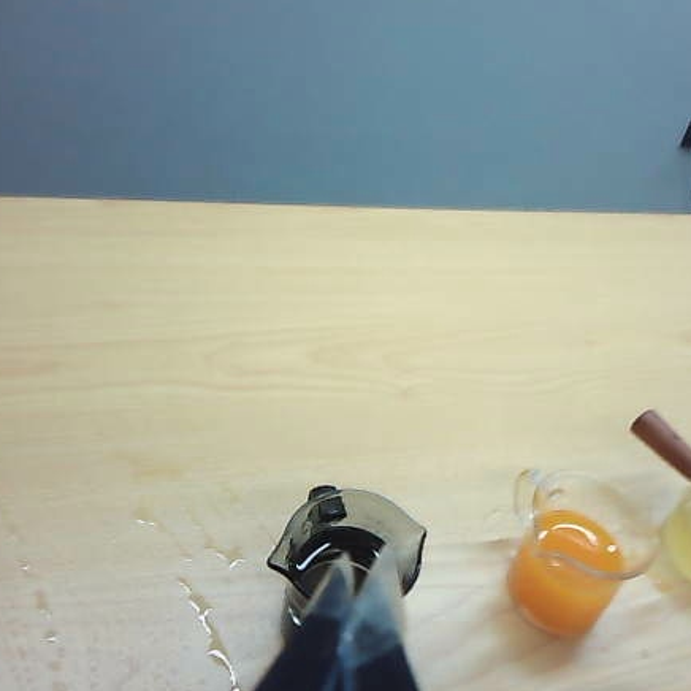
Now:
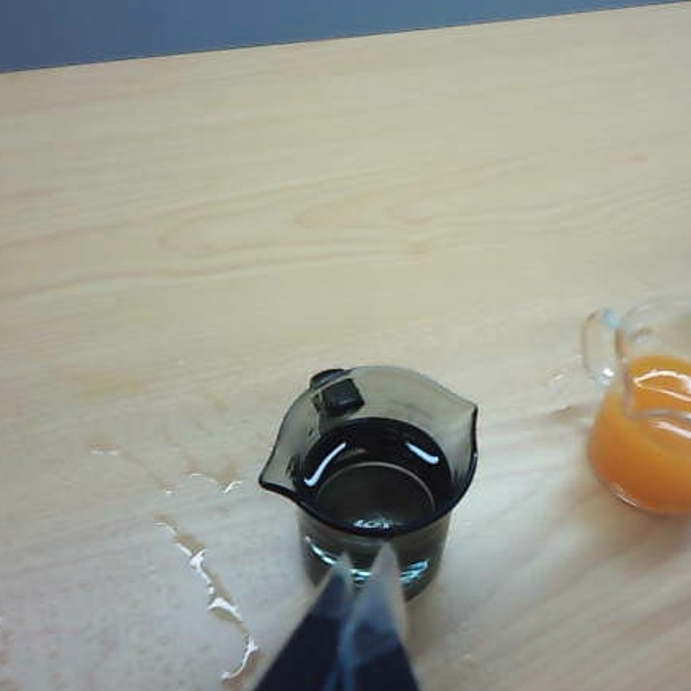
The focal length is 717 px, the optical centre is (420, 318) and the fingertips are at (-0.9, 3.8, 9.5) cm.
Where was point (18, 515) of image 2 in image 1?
[77, 561]
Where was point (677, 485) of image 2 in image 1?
[566, 613]
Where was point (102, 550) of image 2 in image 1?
[135, 597]
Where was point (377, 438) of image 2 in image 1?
[352, 543]
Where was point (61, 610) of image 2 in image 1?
[101, 637]
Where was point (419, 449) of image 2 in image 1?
[380, 555]
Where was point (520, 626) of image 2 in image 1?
out of view
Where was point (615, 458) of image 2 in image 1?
[525, 585]
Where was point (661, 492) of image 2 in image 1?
[555, 616]
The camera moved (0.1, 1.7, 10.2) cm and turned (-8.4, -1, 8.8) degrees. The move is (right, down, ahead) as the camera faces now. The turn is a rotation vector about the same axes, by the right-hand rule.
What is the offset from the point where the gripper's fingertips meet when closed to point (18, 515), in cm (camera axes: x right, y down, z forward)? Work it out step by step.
In image 1: (77, 561)
Lens distortion: small
Without the rotation = (77, 561) rotated by (8.4, 1, -8.8) degrees = (137, 493)
Parallax in x = 137 - 18 = 119 px
Pixels from centre = 137 - 420 = -283 px
Depth = (focal length * move right - pixels from centre * move ahead) / parallax = (717 * 0.1 - (-283) * 10.2) / 119 = (71.7 - (-2886.6)) / 119 = 2958.3 / 119 = 24.9 cm
Right of the camera = (x - centre x) * depth / focal length = (18 - 420) * 24.9 / 717 = -14.0 cm
Down from the camera = (y - centre y) * depth / focal length = (515 - 318) * 24.9 / 717 = 6.8 cm
Offset = (right, down, depth) - fingertips = (-14.0, 6.8, 24.9) - (-0.9, 3.8, 9.5) = (-13.1, 3.0, 15.4) cm
Between the fingers? no
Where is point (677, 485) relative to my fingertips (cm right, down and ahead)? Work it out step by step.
In image 1: (566, 613)
Lens distortion: small
Without the rotation = (566, 613) rotated by (8.4, 1, -8.8) degrees = (606, 472)
Parallax in x = 606 - 677 = -71 px
Pixels from centre = 606 - 420 = 186 px
Depth = (focal length * move right - pixels from centre * move ahead) / parallax = (717 * 0.1 - 186 * 10.2) / (-71) = (71.7 - 1897.2) / (-71) = -1825.5 / (-71) = 25.7 cm
Right of the camera = (x - centre x) * depth / focal length = (677 - 420) * 25.7 / 717 = 9.2 cm
Down from the camera = (y - centre y) * depth / focal length = (485 - 318) * 25.7 / 717 = 6.0 cm
Offset = (right, down, depth) - fingertips = (9.2, 6.0, 25.7) - (-0.9, 3.8, 9.5) = (10.1, 2.2, 16.2) cm
Between the fingers? no
